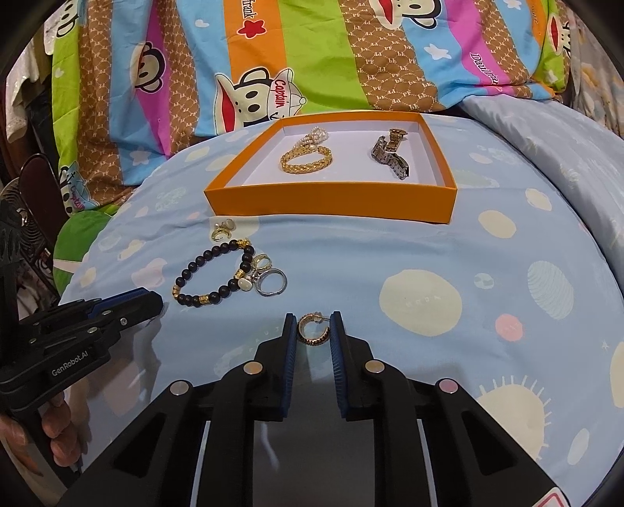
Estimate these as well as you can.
Relative to the camera, the point at (199,158) sits at a depth of 36 cm.
The front-to-back separation from the point at (468,400) back to the orange box at pixel (332,201) is 12 cm.
Between the watch at pixel (390,154) and the point at (292,70), the more distant from the lens is the point at (292,70).
A string stretched from the watch at pixel (390,154) to the orange box at pixel (332,201) would measure 11 cm.
Out of the point at (366,256) and the point at (151,126), the one further from the camera is the point at (151,126).
